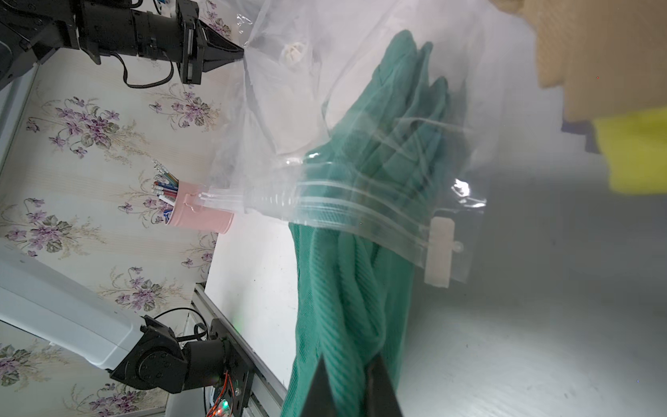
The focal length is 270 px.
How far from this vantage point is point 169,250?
70.0cm

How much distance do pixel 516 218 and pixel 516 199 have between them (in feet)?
0.040

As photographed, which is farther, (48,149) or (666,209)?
(48,149)

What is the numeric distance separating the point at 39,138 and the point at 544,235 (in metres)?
0.824

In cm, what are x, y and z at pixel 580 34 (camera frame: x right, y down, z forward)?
(7.4, -4.9, 7.5)

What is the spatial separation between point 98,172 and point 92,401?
1.534ft

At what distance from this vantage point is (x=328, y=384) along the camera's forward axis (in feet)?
0.250

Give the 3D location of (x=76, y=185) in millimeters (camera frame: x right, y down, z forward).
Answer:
(-536, -46, 594)

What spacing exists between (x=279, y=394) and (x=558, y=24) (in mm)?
393

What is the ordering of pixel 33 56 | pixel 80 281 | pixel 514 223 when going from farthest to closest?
pixel 80 281
pixel 33 56
pixel 514 223

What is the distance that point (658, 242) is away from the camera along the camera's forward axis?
12.3 centimetres

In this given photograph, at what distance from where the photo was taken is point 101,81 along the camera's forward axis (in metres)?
0.605

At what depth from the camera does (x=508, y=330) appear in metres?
0.166

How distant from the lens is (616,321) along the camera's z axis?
5.12 inches

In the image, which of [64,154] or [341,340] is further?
[64,154]

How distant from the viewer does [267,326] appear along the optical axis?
0.394m

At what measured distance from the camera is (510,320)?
0.543 feet

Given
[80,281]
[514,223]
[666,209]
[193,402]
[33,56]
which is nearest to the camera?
[666,209]

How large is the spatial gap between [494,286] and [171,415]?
74.8 centimetres

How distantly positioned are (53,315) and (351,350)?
16.67 inches

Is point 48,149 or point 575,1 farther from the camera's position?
point 48,149

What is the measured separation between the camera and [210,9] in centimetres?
71.4

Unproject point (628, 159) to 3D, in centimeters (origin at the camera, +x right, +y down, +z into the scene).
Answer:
(9.4, -1.5, 8.0)
